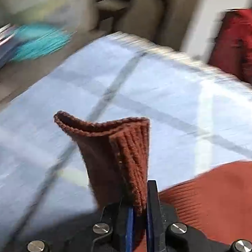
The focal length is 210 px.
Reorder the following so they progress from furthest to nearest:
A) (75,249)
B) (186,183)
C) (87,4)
(87,4) → (186,183) → (75,249)

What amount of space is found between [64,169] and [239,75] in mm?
1127

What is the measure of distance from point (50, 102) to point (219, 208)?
0.246 m

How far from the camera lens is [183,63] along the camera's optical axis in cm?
44.6

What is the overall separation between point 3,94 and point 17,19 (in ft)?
1.132

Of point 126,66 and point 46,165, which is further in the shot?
point 126,66

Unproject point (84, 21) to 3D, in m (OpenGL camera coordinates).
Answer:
(-0.143, 0.351, -0.641)

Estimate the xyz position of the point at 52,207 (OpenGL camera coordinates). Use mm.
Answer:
(-67, -72, -173)

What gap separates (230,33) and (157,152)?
100.3 cm

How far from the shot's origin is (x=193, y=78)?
0.415 metres

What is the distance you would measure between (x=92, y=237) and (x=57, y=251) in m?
0.015

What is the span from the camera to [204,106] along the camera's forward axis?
0.362 meters

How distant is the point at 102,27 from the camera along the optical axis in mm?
675

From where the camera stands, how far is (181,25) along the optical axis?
921mm

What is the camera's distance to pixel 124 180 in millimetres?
90

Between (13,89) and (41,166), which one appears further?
(13,89)

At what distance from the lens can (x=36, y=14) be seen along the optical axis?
491mm

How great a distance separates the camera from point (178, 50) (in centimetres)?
100.0

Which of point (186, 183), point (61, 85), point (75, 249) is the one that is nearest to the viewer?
point (75, 249)

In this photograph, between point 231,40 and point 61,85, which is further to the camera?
point 231,40

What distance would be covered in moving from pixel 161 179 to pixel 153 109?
0.411 feet

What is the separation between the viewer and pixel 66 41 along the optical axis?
1.521 feet

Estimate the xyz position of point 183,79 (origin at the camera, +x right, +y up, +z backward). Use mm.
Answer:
(114, 93, -403)
